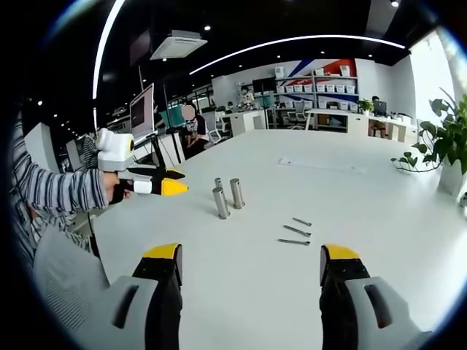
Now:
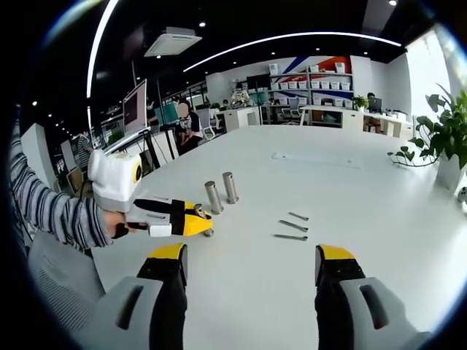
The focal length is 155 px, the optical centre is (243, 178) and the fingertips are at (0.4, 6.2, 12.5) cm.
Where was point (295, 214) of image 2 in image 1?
[299, 220]
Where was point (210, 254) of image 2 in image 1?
[214, 257]
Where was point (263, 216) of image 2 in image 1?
[267, 221]
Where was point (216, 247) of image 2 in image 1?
[220, 250]
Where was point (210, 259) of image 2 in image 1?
[215, 261]
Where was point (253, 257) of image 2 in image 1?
[257, 260]
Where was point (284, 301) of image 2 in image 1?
[287, 302]
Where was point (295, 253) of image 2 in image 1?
[298, 257]
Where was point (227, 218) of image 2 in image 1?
[233, 222]
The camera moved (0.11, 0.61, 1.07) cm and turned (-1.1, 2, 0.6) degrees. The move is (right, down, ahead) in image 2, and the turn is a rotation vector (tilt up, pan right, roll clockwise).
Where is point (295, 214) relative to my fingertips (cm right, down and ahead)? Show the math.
Same point in image 1: (299, 220)
Lens distortion: small
Without the rotation = (299, 220) rotated by (1.1, -2, -0.6) degrees = (293, 216)
Shift in x = 293 - 295 = -2 px, too small to triangulate
Depth ≈ 26.2 cm
Right of the camera ≈ 9.5 cm
Down from the camera ≈ 6.5 cm
Offset = (right, down, depth) - fingertips = (9.5, 6.5, 26.2) - (0.4, 6.2, 12.5) = (9.1, 0.3, 13.7) cm
Between the fingers? no
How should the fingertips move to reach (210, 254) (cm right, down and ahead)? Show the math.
Same point in image 1: (214, 257)
Lens distortion: too large to triangulate
Depth ≈ 21.2 cm
Right of the camera ≈ -5.0 cm
Down from the camera ≈ 11.7 cm
Offset = (right, down, depth) - fingertips = (-5.0, 11.7, 21.2) - (0.4, 6.2, 12.5) = (-5.4, 5.5, 8.7) cm
Between the fingers? no
